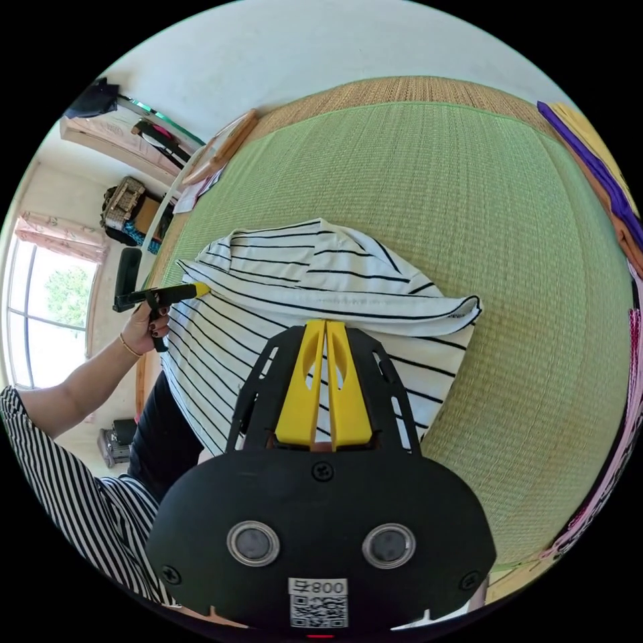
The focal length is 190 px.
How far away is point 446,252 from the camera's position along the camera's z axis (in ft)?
0.53

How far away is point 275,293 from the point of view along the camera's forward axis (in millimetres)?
237

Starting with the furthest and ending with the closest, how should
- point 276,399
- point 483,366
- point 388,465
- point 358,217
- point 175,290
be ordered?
1. point 175,290
2. point 358,217
3. point 483,366
4. point 276,399
5. point 388,465

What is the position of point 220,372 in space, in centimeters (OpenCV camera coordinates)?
(-16.5, 7.2, 26.3)

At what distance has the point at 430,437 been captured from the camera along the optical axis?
0.461ft

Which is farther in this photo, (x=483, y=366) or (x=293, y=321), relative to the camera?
(x=293, y=321)

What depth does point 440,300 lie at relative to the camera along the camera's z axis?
0.14 meters

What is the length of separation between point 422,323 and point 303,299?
13.0 cm

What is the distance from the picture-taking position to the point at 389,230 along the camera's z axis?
19.2 cm

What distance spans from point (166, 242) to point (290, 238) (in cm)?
81.9

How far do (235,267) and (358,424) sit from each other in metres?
0.32

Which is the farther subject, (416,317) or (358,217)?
(358,217)

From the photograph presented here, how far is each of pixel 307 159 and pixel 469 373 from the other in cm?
42.5

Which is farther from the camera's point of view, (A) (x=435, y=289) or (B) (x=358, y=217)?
(B) (x=358, y=217)

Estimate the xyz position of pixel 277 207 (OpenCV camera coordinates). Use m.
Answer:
(-0.084, -0.211, 0.288)

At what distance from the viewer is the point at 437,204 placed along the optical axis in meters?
0.17

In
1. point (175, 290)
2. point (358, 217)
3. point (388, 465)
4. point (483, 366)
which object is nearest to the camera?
point (388, 465)

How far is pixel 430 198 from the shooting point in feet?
0.57

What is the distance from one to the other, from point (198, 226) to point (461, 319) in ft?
2.22

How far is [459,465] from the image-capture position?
120mm

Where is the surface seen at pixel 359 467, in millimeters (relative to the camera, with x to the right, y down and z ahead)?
(10, 41, 45)

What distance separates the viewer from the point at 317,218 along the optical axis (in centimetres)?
24.2

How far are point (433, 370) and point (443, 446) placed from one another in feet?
0.26
